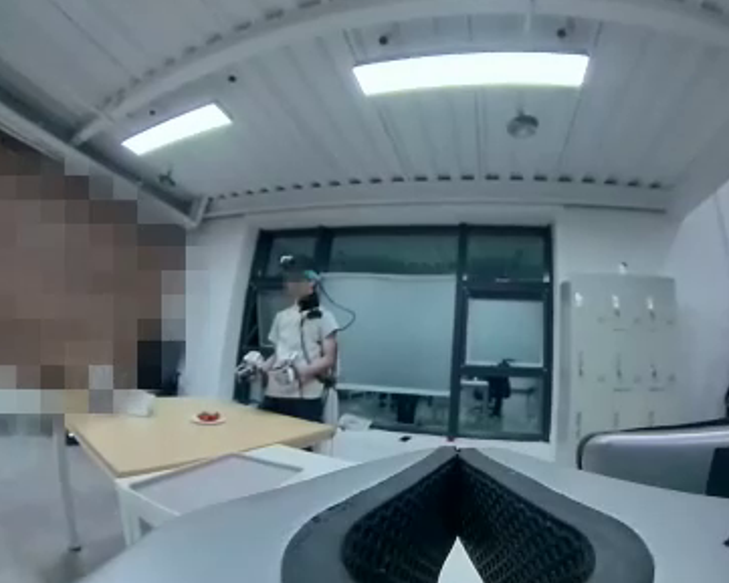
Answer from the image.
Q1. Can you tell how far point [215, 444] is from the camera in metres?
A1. about 1.01m

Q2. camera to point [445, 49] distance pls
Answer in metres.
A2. about 1.47m

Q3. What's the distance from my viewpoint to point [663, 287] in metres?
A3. about 1.57m

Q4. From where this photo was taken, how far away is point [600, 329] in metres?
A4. about 1.73m

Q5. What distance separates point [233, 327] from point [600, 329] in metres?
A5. about 3.67m

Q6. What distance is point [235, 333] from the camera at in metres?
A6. about 3.59m

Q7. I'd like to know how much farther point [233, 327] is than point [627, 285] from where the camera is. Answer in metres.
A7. about 1.86m

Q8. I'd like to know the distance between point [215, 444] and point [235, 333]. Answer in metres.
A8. about 2.75m

